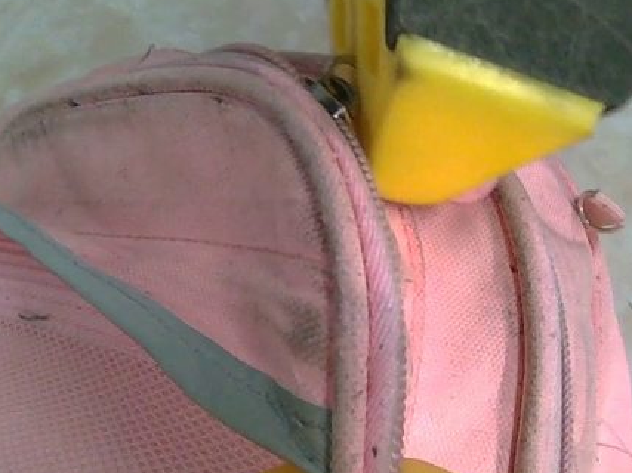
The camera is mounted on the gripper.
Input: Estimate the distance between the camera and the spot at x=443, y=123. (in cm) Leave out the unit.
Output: 8.6
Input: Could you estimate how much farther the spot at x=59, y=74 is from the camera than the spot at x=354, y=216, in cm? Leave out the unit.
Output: 32.4
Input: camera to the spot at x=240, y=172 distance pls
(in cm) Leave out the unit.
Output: 10.2
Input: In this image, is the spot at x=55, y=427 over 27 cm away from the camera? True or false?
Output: False.
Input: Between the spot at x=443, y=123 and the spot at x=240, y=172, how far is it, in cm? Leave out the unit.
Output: 3.6
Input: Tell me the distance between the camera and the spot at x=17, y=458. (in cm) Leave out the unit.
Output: 13.4
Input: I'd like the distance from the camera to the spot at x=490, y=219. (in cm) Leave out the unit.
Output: 11.7
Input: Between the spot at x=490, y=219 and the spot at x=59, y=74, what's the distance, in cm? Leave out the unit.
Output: 36.9
